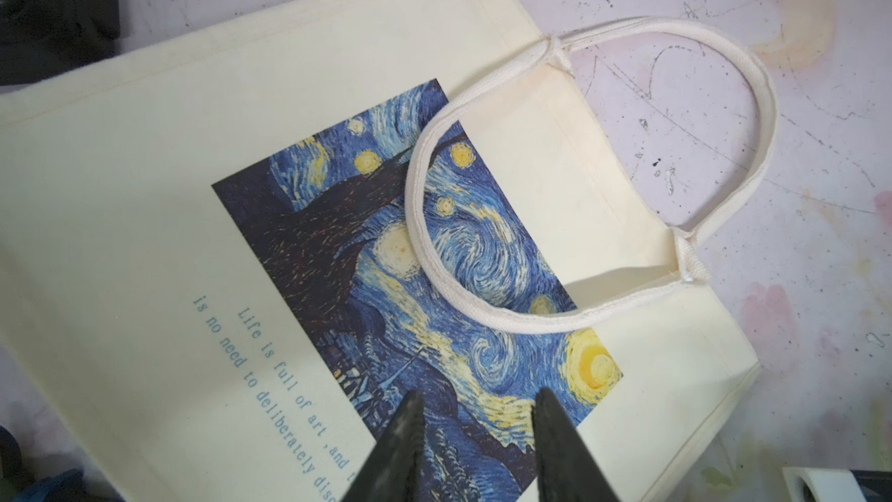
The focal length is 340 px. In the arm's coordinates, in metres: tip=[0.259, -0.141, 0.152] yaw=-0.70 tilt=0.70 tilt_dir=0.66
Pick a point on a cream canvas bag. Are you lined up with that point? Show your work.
Cream canvas bag: at (157, 329)
Going straight down, the gripper lands at: (449, 350)
Gap right in the picture ≈ -0.139 m
Gap up in the picture ≈ 0.016 m
Picture right, in the arm's axes = (cos(yaw), sin(yaw)) = (cos(-0.70), sin(-0.70)) = (0.765, -0.644)
Picture up, in the arm's axes = (-sin(yaw), cos(yaw)) = (0.644, 0.765)
Move = gap right × picture right + gap up × picture up = -0.139 × (0.765, -0.644) + 0.016 × (0.644, 0.765) = (-0.096, 0.102) m
New position = tip + move = (0.259, -0.141) + (-0.096, 0.102) = (0.163, -0.039) m
Length of the move = √((-0.096)² + 0.102²) = 0.140 m
Lined up (within 0.02 m)? 0.140 ≥ 0.02, so no
